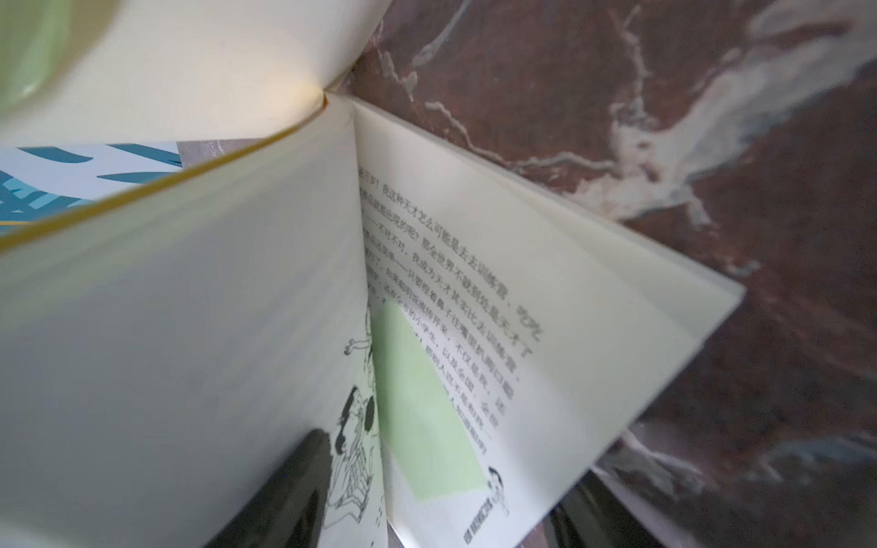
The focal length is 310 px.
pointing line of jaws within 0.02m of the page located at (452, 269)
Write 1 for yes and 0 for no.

0

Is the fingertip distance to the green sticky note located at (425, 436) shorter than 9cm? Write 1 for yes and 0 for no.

1

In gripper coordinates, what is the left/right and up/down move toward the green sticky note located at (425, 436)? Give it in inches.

0.1in to the left, 1.4in down

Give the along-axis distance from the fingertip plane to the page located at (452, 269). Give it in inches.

about 1.2in

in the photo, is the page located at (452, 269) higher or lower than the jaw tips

higher

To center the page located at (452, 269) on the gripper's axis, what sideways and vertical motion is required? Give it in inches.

0.2in to the right, 1.6in up

